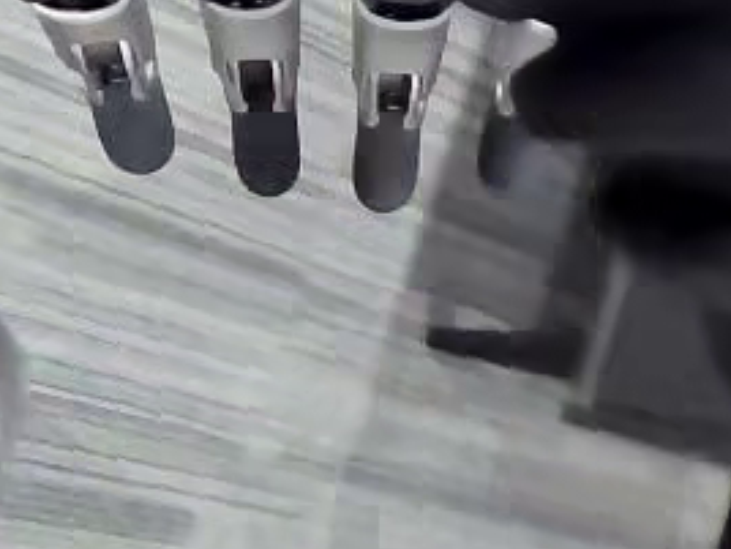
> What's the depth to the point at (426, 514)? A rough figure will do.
78 cm
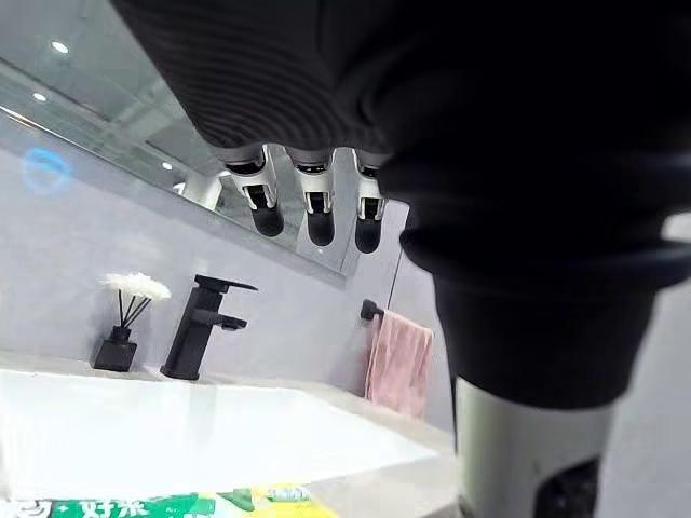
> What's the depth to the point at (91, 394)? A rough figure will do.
37 cm
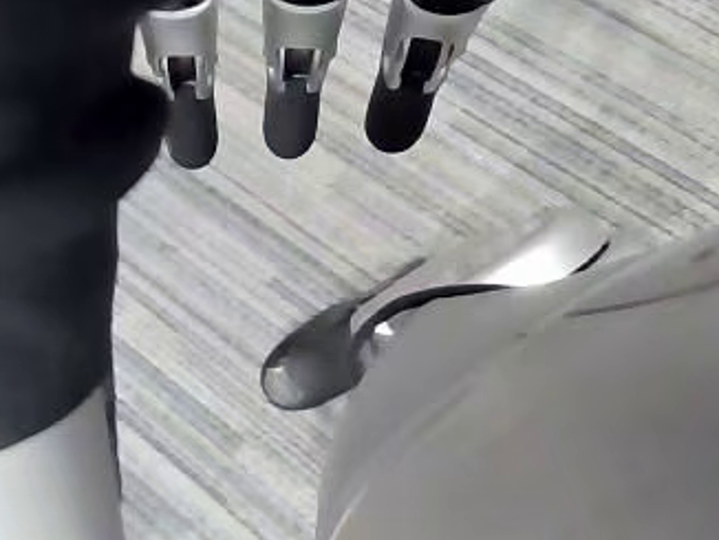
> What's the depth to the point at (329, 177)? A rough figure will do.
66 cm
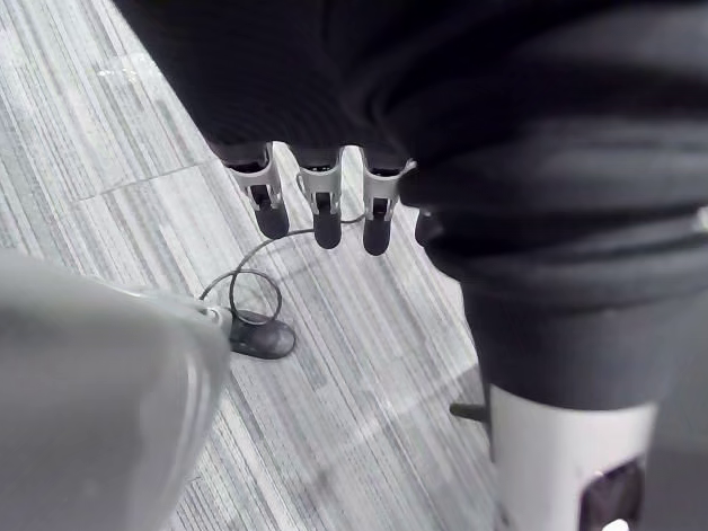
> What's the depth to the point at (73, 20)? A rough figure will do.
63 cm
